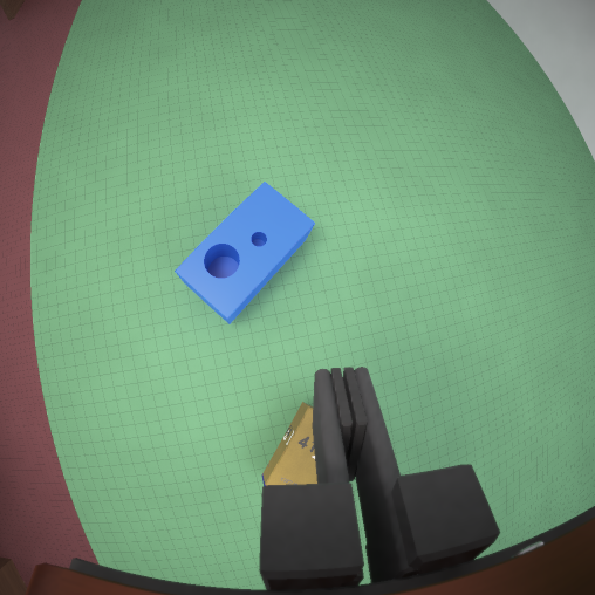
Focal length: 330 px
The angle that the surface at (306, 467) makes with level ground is 0°.
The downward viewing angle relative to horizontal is 76°.
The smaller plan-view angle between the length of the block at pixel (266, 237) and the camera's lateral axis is 50°.
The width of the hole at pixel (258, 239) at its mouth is 0.9 centimeters.
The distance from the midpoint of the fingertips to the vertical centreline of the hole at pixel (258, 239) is 8.1 centimeters.
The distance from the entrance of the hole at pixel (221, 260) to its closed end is 2.6 centimeters.
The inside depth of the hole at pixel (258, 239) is 1.3 centimeters.
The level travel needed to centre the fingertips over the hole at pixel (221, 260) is 7.6 centimeters.
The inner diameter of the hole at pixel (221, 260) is 2.1 centimeters.
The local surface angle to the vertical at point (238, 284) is 90°.
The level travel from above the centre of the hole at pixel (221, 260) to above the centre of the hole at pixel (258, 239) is 2.5 centimeters.
